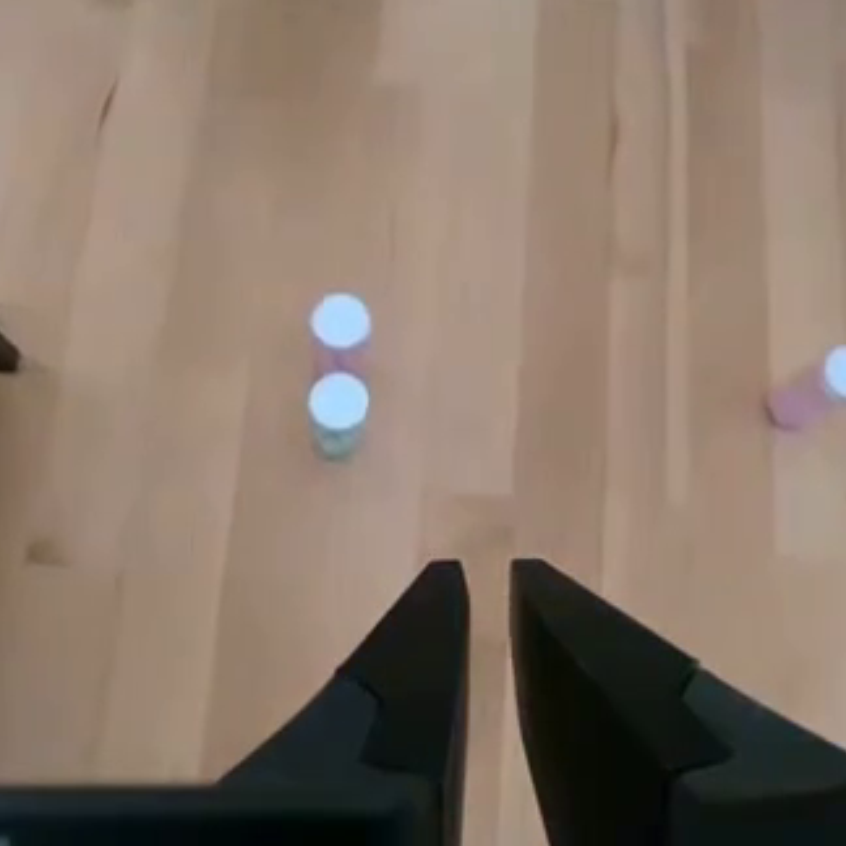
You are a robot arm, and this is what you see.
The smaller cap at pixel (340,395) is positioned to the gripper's left.
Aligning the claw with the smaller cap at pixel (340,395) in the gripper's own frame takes 3.8cm to the left and 5.2cm down.
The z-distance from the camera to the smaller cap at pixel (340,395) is 37.7cm.
